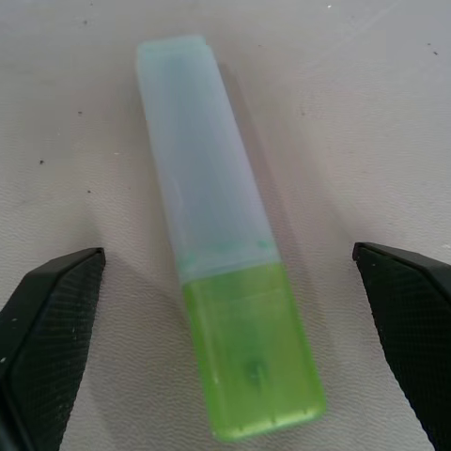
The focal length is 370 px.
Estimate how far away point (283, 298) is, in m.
0.09
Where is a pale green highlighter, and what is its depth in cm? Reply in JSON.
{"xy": [260, 384], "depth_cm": 7.7}
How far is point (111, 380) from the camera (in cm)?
9.0
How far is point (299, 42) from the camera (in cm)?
13.4
